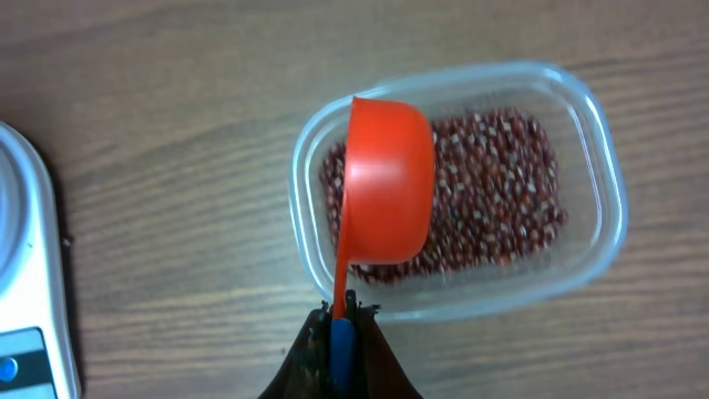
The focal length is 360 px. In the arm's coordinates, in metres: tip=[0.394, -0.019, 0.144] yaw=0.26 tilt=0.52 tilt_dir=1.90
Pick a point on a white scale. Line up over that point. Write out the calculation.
White scale: pixel (38, 366)
Where the gripper would land: (359, 275)
Gap right in the image ≈ -0.210 m
Gap up in the image ≈ -0.064 m
Image right, in the arm's axes = (cos(yaw), sin(yaw)) = (cos(0.26), sin(0.26)) = (0.966, 0.257)
Image up, in the arm's axes = (-sin(yaw), cos(yaw)) = (-0.257, 0.966)
Move = gap right * image right + gap up * image up = -0.210 * (0.966, 0.257) + (-0.064) * (-0.257, 0.966) = (-0.186, -0.116) m
Goal = tip + move = (0.394, -0.019) + (-0.186, -0.116) = (0.208, -0.135) m
Length of the move = sqrt((-0.186)^2 + (-0.116)^2) = 0.219 m
Lined up to begin with (within 0.02 m)? 0.219 >= 0.02, so no
